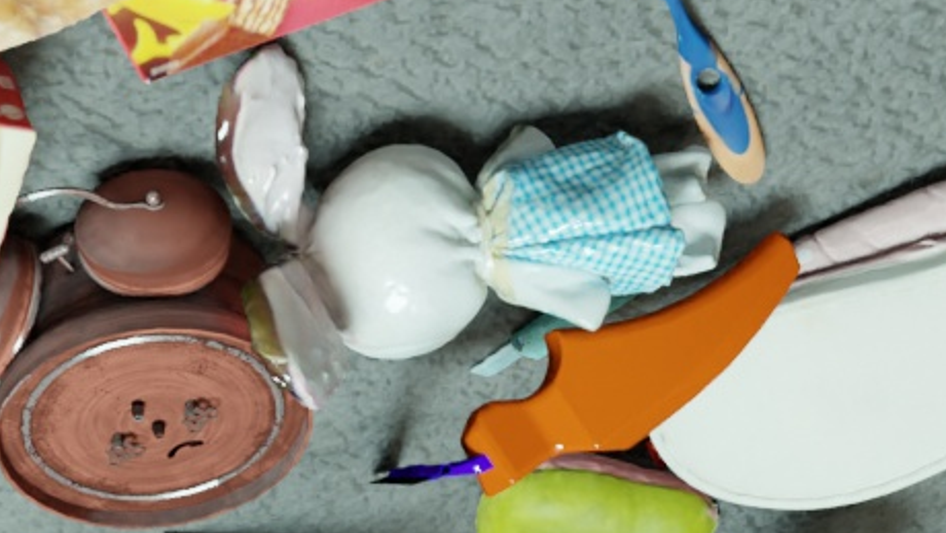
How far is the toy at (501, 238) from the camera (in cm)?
70.5
